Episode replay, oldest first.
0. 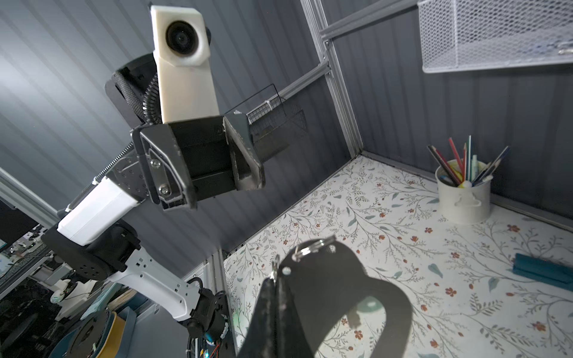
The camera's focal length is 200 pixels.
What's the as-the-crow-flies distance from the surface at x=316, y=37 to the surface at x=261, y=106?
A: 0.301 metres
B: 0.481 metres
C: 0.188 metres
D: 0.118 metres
A

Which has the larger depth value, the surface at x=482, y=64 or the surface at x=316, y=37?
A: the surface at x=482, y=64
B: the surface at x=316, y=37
B

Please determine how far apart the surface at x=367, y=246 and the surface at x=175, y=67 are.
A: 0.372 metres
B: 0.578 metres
B

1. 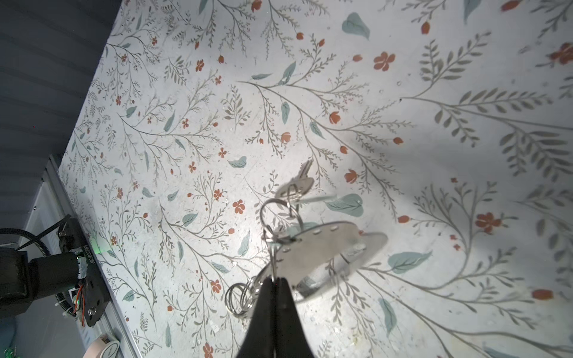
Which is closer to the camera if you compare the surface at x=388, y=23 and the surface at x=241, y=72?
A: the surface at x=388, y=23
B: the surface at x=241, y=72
A

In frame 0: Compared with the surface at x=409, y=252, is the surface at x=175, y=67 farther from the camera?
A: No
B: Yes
A

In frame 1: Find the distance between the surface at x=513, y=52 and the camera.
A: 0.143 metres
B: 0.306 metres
A

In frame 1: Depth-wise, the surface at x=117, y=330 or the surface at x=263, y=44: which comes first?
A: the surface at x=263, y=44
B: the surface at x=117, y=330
A

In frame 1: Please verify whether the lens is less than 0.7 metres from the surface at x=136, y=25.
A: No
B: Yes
B

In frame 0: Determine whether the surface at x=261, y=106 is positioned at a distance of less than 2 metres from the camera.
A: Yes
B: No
A

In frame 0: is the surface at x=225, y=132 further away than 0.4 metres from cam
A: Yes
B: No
B

